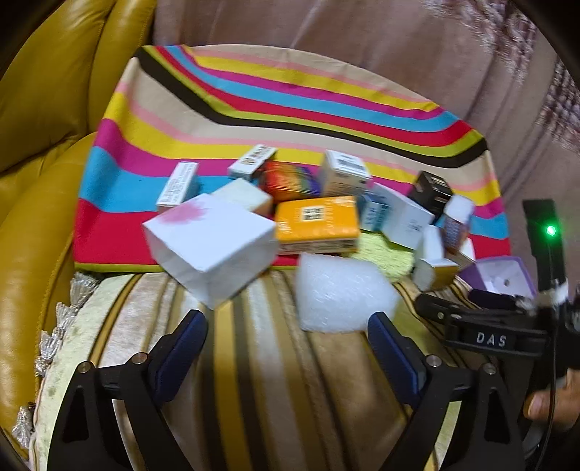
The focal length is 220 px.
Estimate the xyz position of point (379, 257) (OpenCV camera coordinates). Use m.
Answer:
(0.079, 0.006, 0.178)

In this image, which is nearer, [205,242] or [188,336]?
[188,336]

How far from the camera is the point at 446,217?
0.594ft

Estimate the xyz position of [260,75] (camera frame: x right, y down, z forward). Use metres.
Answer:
(-0.064, -0.460, 0.453)

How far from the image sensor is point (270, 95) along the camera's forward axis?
457mm

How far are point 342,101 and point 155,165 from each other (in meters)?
0.53

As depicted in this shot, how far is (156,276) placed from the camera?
0.504ft

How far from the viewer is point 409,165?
411mm

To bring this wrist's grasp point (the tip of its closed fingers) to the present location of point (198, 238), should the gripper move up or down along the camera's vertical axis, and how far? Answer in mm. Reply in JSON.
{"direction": "up", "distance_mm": 42}

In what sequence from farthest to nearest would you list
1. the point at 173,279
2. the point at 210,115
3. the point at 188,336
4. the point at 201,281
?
1. the point at 210,115
2. the point at 173,279
3. the point at 201,281
4. the point at 188,336

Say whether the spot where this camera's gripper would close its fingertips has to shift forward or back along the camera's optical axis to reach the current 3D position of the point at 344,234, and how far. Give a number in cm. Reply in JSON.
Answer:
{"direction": "forward", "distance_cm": 3.8}

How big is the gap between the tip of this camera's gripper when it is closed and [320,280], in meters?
0.03

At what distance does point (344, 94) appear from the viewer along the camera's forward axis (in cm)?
51.5

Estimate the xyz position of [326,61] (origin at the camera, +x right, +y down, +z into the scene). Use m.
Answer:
(0.117, -0.542, 0.462)

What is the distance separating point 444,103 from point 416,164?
1.301 ft

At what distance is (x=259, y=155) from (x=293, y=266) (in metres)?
0.16

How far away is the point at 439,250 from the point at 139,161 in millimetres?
365

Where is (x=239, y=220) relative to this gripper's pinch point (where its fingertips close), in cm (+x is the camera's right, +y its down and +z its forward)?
(-3.0, -5.4, 1.5)

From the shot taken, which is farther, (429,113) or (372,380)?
(429,113)

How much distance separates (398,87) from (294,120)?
464mm

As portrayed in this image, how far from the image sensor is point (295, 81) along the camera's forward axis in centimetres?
48.1

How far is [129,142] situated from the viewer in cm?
21.2

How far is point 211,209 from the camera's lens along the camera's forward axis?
6.12 inches

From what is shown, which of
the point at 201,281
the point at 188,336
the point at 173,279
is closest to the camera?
the point at 188,336

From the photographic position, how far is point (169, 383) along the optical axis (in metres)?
0.07

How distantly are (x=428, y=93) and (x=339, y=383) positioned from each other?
89.1 centimetres

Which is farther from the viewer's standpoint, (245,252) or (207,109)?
(207,109)
